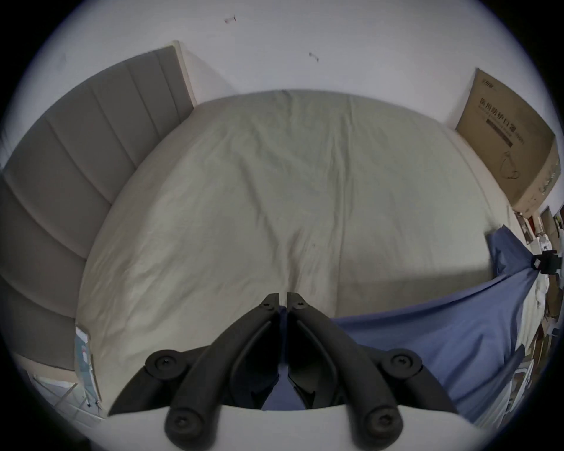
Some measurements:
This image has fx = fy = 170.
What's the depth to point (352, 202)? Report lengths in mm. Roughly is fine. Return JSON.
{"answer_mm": 249}
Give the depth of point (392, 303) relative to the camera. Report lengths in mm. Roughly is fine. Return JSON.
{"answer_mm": 169}
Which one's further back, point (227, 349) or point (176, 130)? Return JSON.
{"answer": "point (176, 130)"}
